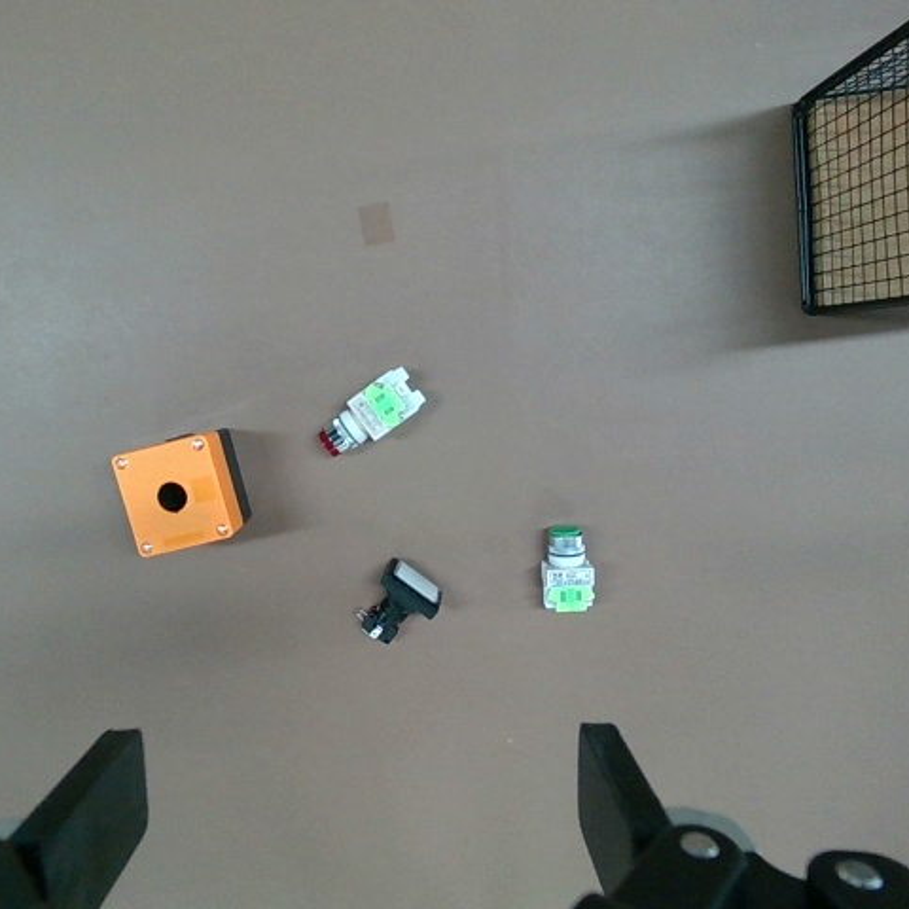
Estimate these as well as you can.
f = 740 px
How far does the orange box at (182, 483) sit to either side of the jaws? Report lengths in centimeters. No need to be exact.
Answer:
15 centimeters to the left
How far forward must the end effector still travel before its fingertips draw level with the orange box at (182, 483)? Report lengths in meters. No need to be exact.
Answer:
approximately 0.36 meters
